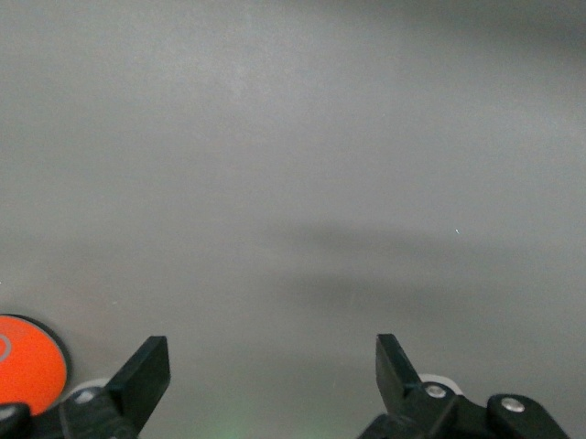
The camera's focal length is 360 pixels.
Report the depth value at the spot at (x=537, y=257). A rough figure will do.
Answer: 54 cm.
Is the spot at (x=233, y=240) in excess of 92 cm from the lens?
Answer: No.
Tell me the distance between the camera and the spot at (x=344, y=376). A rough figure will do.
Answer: 60 cm.
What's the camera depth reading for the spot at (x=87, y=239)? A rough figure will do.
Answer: 55 cm.
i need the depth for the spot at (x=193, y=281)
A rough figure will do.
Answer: 56 cm.
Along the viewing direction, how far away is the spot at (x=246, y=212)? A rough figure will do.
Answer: 53 cm.
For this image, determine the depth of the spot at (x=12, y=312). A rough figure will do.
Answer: 58 cm.
